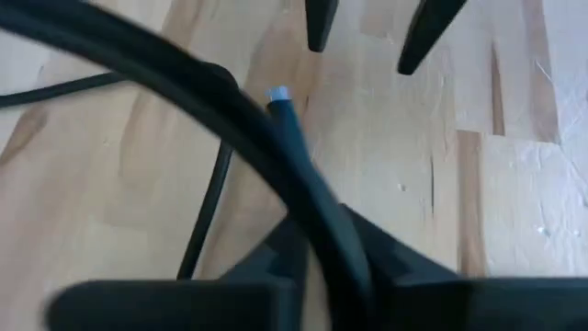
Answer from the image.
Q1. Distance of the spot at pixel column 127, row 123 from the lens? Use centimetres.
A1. 9.5

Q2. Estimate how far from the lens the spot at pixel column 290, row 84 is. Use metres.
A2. 0.100

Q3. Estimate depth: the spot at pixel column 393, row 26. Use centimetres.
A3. 10.8

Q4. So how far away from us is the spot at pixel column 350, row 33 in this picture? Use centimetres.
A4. 10.6

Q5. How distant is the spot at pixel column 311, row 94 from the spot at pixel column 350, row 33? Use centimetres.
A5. 2.8

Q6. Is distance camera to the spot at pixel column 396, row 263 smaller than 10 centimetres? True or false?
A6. True

